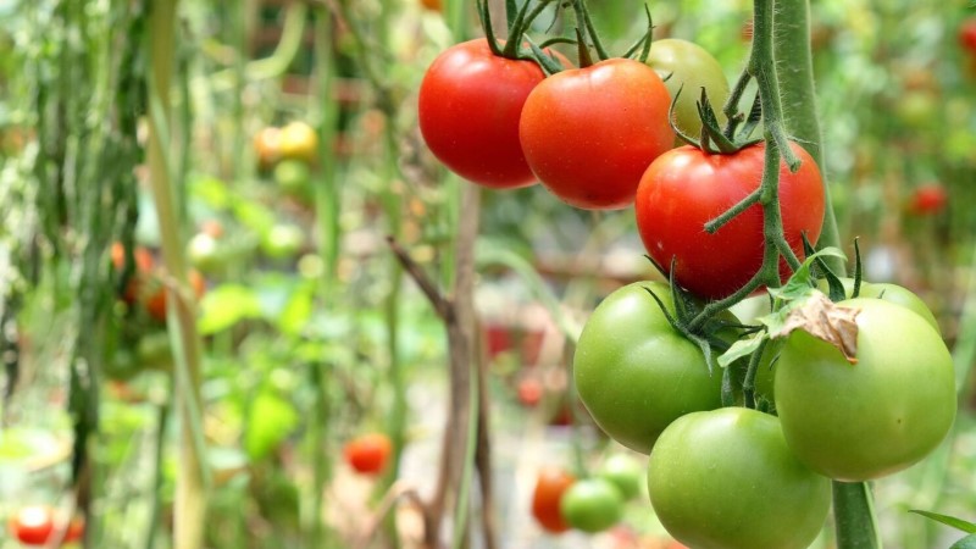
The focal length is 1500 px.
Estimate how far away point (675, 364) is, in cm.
60.7
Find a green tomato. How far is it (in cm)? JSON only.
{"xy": [868, 395], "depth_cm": 52.6}
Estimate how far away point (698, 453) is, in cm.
57.3
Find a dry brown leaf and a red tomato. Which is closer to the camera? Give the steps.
Dry brown leaf: pixel (825, 323), depth ~ 51.7 cm
Red tomato: pixel (706, 199), depth ~ 58.6 cm
Depths: 51.7 < 58.6
Closer: dry brown leaf
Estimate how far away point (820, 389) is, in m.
0.528
